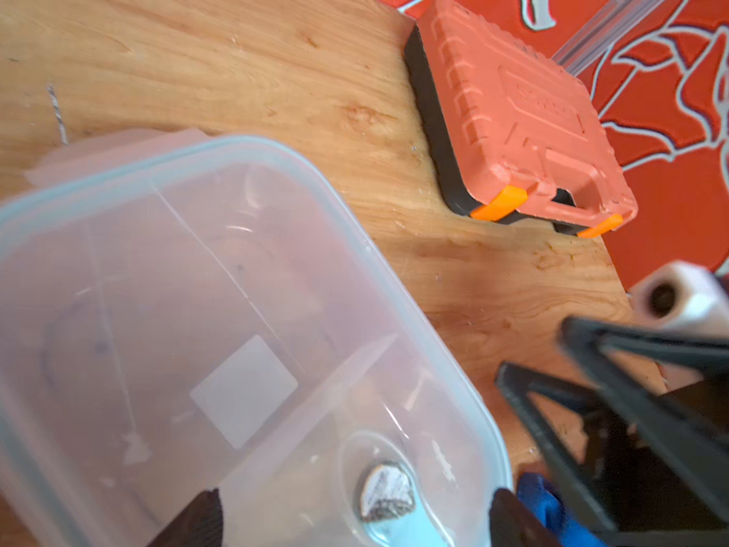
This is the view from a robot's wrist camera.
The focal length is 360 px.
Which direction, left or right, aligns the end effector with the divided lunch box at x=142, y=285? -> left
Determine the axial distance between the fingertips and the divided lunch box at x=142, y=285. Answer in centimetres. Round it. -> 10
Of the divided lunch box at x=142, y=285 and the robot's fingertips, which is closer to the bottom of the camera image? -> the robot's fingertips
